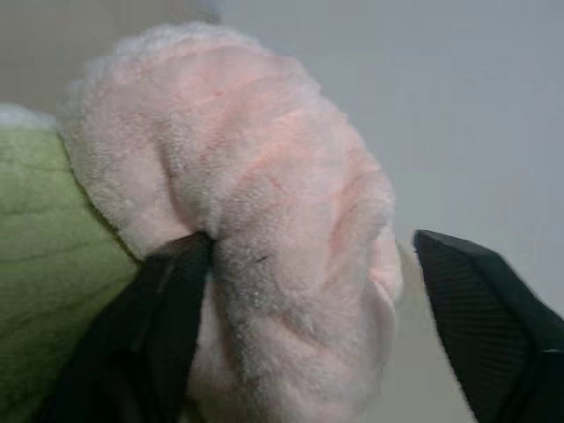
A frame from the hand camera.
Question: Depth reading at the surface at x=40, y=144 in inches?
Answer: 3.7

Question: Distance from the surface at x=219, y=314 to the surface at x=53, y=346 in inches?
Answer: 1.5

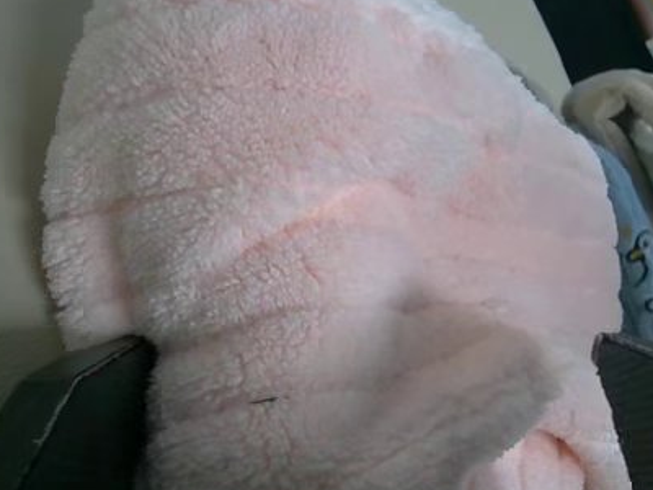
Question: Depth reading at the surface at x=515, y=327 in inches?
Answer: 4.1

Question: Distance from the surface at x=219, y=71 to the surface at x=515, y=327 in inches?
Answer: 2.4

